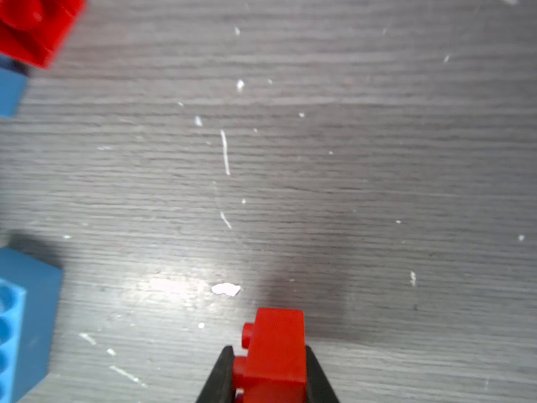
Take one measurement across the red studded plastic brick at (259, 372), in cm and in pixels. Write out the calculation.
Physical size ≈ 2.2 cm
Opposite edges: (234, 372), (305, 372)
Apparent size = 305 - 234 = 71 px
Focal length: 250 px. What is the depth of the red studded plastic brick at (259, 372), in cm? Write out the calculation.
Depth = focal length · physical size / apparent size = 250 · 2.2 / 71 = 7.7 cm
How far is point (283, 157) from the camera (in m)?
0.10
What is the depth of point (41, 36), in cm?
9.5
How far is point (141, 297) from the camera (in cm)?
12.0
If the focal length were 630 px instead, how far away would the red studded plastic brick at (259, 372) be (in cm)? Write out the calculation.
Depth = focal length · physical size / apparent size = 630 · 2.2 / 71 = 19.5 cm
